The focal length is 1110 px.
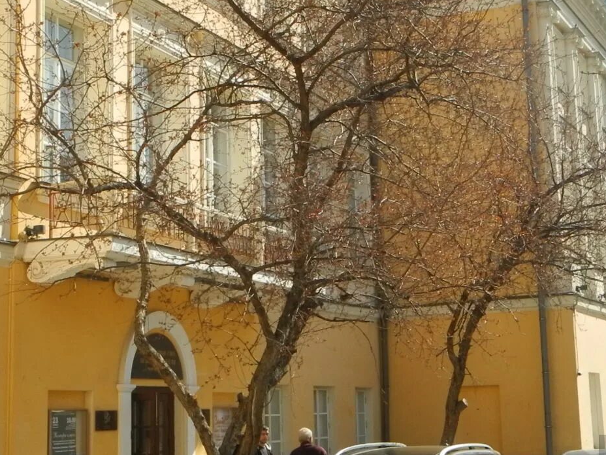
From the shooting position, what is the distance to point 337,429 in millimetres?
22620

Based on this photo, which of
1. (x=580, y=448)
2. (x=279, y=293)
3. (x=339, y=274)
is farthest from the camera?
(x=580, y=448)

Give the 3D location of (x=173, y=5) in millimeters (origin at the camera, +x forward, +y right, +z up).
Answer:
(17891, -2098, 3587)

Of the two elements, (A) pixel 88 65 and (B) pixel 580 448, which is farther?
(B) pixel 580 448

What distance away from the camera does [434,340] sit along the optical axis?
23807 mm

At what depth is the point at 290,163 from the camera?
40.9ft

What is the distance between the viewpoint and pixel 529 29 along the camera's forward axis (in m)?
23.7

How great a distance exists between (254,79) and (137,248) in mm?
3194

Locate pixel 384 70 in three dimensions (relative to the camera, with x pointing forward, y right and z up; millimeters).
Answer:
(12433, 921, 1765)

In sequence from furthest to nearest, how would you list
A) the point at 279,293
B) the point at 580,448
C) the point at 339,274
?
the point at 580,448 → the point at 279,293 → the point at 339,274

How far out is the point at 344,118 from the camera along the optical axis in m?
13.8

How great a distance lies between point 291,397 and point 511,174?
21.4 feet

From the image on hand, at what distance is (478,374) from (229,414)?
7641 mm

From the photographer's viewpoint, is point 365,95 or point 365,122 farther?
point 365,122

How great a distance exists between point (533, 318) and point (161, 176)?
1370 centimetres

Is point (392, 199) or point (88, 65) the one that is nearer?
point (392, 199)

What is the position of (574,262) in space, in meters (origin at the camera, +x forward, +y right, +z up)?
(17.35, 4.25, -0.55)

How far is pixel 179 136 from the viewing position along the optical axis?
12690 mm

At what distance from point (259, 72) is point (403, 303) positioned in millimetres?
3058

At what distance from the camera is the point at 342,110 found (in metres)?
12.8

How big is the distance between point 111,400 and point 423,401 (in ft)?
36.6

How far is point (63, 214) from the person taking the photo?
1422cm

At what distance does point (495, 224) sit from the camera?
15.0 meters
